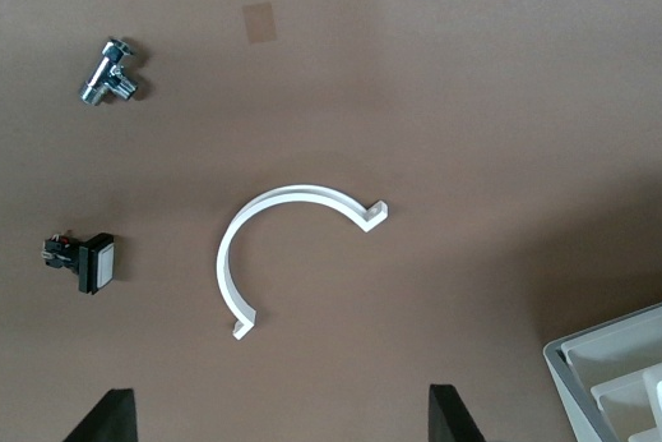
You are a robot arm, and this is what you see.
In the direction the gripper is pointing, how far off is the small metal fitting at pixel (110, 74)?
25.6 centimeters
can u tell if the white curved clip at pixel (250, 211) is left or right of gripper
left
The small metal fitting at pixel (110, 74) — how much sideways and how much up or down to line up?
16.1 centimeters to the left; 15.1 centimeters up
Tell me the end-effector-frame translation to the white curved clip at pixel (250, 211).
5.0 centimeters to the left; 3.5 centimeters up; 29.0 centimeters forward
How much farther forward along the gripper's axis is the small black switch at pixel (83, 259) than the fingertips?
28.6 centimeters
